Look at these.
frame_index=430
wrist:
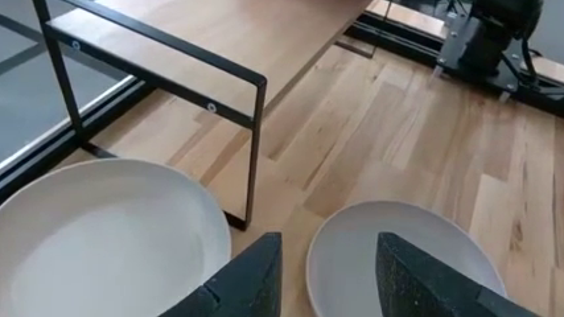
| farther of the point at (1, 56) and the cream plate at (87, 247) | the point at (1, 56) |
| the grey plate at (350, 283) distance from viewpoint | 39 centimeters |
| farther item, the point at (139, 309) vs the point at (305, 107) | the point at (305, 107) |
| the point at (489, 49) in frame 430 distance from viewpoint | 63 centimeters |
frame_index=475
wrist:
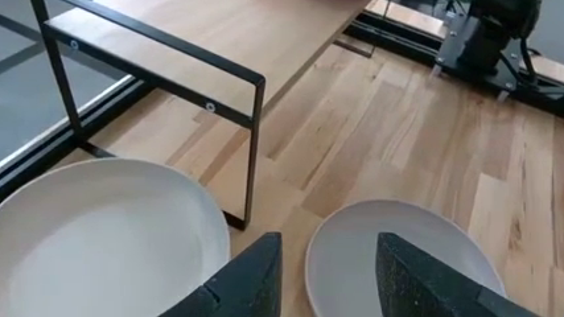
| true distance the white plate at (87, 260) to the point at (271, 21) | 27 centimeters |
